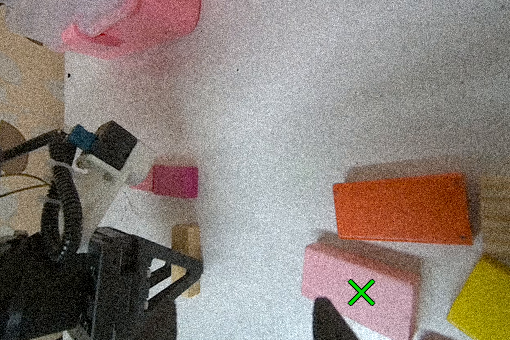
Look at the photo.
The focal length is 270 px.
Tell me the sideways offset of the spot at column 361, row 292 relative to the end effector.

6.3 centimetres to the right, more or less.

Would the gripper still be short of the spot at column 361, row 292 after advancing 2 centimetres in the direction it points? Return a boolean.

true

